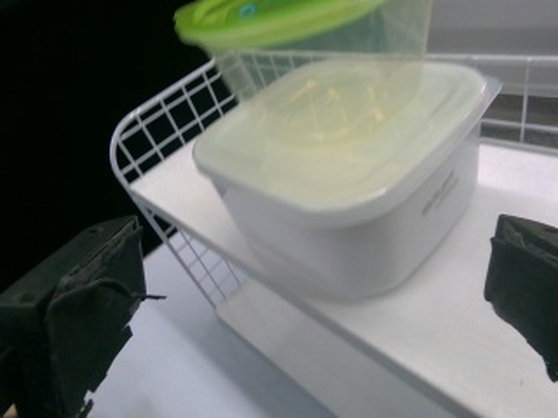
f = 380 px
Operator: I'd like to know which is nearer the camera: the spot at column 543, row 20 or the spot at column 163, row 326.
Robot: The spot at column 163, row 326
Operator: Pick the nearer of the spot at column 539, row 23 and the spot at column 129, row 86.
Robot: The spot at column 129, row 86
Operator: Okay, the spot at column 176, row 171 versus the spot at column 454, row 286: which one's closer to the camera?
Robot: The spot at column 454, row 286
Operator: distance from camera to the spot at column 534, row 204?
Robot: 7.3 inches
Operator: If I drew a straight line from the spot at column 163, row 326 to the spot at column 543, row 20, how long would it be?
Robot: 62.8 inches
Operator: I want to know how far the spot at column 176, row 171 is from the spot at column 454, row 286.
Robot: 9.5 inches
